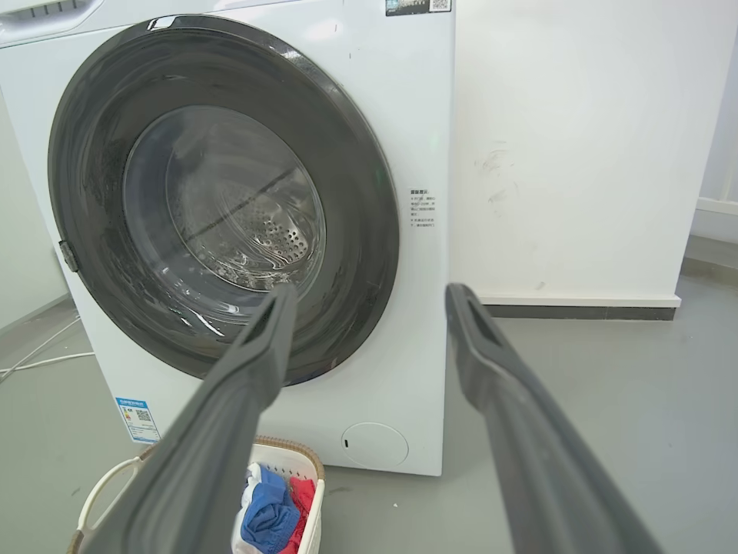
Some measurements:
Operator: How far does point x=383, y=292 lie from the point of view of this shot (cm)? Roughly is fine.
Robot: 47
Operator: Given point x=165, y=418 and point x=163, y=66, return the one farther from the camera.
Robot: point x=165, y=418
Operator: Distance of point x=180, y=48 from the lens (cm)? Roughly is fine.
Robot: 40
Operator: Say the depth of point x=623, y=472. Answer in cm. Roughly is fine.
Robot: 65
